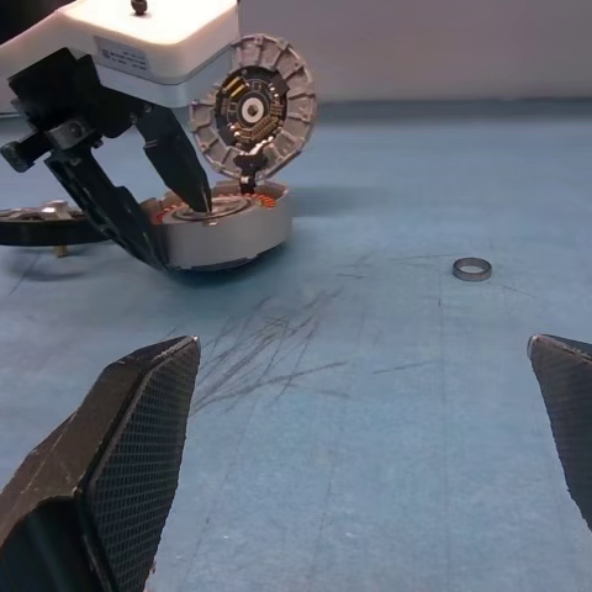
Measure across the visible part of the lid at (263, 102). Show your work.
Actual size ≈ 9.4 cm
Endpoints: (215, 170), (297, 55)
Apparent size = √((297 − 215)² + (170 − 55)²) = 141 px
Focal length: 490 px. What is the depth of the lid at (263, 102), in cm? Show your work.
Depth = focal length × actual size ÷ apparent size = 490 × 9.4 ÷ 141 = 32.7 cm
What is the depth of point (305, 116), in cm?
33.0
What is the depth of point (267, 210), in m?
0.291
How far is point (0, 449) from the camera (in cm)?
19.8
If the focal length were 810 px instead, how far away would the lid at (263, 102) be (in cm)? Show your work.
Depth = focal length × actual size ÷ apparent size = 810 × 9.4 ÷ 141 = 54.0 cm
